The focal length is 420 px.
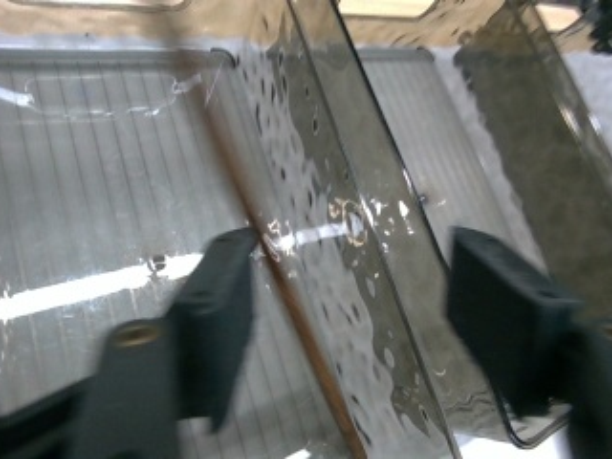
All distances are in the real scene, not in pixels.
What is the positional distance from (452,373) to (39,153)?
0.223 metres

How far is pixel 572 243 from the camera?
0.284 metres

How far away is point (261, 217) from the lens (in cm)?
23.7

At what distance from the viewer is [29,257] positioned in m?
0.187

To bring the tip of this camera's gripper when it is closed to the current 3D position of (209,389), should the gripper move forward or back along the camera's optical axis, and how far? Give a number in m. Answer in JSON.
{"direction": "back", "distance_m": 0.039}

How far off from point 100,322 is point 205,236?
0.064 meters

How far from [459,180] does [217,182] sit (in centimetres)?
18.3

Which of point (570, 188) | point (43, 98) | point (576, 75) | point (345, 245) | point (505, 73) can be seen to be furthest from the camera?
point (576, 75)

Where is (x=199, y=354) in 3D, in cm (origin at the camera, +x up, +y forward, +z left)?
(-2.2, 7.2, 1.8)

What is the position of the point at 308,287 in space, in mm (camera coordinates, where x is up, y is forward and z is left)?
(-32, 231, -2)

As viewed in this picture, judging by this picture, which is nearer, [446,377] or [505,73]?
[446,377]

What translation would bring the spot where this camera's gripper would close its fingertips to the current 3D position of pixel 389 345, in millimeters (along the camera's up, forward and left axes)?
(-42, 64, -23)

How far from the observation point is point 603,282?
26.9 cm

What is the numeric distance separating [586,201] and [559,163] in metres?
0.032

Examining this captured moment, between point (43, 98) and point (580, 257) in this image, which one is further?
point (580, 257)

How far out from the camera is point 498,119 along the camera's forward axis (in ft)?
1.039

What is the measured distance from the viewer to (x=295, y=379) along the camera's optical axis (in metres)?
0.214

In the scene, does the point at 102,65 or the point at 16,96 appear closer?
the point at 16,96

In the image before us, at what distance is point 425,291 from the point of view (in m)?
0.194

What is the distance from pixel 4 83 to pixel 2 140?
0.106 feet

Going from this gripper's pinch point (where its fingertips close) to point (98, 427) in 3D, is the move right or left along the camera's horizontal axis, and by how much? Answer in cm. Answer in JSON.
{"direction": "left", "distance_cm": 3.7}

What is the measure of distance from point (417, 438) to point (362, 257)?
0.079 metres

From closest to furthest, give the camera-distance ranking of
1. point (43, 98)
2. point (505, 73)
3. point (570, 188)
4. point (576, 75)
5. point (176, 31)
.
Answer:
1. point (43, 98)
2. point (176, 31)
3. point (570, 188)
4. point (505, 73)
5. point (576, 75)

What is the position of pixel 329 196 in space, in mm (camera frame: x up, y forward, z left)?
(16, 198, -12)

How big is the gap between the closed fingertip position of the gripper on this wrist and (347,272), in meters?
0.084

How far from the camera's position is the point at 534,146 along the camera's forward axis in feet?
0.969

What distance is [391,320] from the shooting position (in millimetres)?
174
